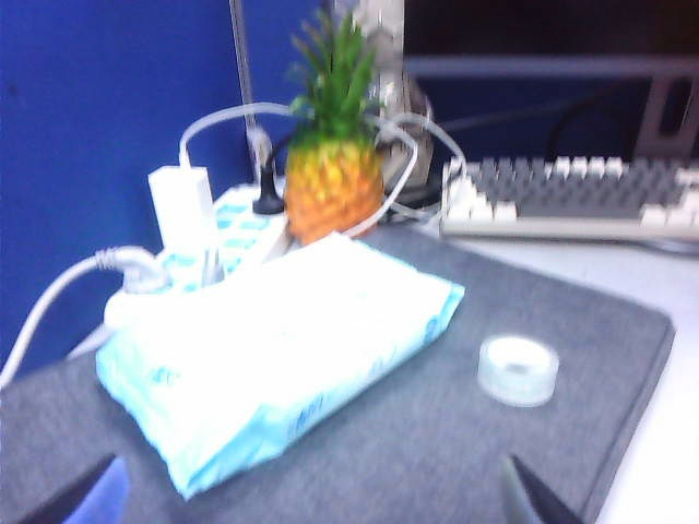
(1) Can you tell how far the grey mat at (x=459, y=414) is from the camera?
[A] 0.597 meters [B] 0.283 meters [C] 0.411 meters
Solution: [B]
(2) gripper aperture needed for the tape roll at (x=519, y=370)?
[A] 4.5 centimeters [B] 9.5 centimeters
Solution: [A]
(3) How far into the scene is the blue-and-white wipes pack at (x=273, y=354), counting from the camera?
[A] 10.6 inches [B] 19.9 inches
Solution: [A]
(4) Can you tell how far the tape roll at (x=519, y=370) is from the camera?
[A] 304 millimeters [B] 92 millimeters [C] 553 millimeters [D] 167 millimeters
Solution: [A]
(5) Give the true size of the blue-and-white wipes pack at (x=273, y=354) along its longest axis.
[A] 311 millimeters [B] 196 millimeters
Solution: [B]
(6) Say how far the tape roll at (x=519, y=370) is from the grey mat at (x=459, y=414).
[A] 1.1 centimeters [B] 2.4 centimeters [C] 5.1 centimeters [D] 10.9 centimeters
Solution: [C]
